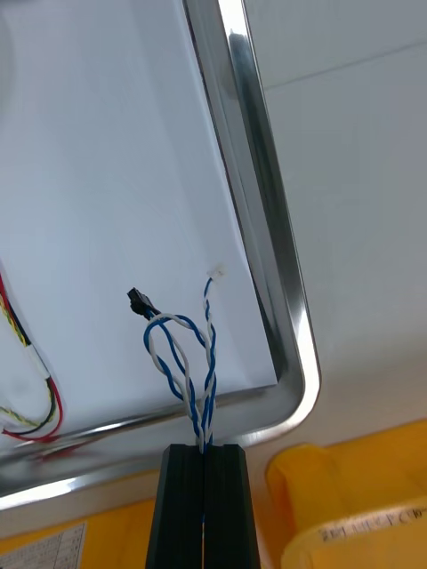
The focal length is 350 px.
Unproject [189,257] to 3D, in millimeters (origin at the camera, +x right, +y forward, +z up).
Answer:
(-10, 205, 16)

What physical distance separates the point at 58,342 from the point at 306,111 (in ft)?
0.65

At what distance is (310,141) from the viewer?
194 millimetres

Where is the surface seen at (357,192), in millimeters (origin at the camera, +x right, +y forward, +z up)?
(88, 203, 53)

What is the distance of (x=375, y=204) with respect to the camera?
0.20 m

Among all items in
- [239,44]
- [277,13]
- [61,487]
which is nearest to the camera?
[239,44]

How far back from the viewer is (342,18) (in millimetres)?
178

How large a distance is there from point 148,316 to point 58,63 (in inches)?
5.59

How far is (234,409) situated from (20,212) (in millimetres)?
174

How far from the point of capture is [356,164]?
199 millimetres

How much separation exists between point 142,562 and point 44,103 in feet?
0.87

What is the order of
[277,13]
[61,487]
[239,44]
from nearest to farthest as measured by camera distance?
[239,44] → [277,13] → [61,487]

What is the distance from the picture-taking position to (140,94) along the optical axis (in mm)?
182

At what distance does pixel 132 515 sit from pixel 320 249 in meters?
0.22

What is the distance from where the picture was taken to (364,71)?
18.5cm

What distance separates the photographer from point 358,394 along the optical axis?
0.24 m

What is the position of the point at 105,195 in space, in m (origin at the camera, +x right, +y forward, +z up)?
(-0.056, 0.194, 0.049)

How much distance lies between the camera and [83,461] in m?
0.22

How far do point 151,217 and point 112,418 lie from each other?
0.14 metres

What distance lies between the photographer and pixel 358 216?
20.7cm

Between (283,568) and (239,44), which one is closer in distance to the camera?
(239,44)

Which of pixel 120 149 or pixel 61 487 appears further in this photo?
pixel 61 487

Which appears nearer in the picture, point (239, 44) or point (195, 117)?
point (239, 44)
